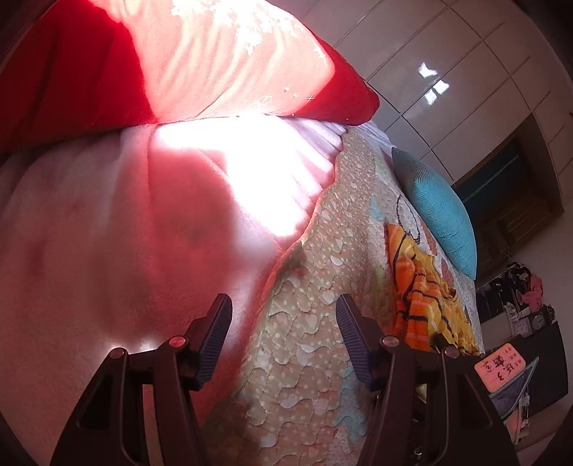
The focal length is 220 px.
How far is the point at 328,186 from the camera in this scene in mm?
283

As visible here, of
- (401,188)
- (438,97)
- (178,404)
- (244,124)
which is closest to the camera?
(178,404)

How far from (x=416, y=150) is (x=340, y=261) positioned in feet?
6.658

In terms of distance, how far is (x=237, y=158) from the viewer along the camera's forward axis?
0.696 feet

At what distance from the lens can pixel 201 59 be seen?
0.405ft

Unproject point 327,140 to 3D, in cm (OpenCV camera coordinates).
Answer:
(8.3, -19.4, 39.4)

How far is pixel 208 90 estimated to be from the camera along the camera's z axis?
0.158m

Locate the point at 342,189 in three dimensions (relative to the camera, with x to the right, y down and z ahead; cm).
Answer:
(8.4, -7.2, 30.4)

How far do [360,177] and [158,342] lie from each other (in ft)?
1.298

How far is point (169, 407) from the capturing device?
42 mm

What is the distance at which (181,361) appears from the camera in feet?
0.216

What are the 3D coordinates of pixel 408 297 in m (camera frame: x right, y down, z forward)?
(0.147, 0.069, 0.225)

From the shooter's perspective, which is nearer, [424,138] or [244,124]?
[244,124]

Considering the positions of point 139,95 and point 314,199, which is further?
point 314,199

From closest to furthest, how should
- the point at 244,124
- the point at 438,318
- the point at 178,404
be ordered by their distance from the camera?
the point at 178,404 < the point at 438,318 < the point at 244,124

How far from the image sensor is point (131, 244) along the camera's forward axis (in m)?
0.109

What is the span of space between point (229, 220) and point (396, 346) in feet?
0.459

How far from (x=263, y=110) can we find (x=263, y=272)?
0.228 metres

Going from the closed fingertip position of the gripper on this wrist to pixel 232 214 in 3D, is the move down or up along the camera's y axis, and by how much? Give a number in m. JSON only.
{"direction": "up", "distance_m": 0.055}

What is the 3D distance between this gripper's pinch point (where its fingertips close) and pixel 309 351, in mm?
49

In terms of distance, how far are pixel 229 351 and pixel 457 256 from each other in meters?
0.713

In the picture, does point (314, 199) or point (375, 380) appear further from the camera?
point (314, 199)

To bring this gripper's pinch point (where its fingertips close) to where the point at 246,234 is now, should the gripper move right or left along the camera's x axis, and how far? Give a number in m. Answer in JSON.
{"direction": "left", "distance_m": 0.029}

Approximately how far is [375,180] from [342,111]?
17.0 centimetres

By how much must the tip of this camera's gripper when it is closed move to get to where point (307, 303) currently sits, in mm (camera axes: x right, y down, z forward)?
(18, 14, 31)

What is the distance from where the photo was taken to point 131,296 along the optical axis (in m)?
0.096

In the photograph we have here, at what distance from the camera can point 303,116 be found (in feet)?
1.172
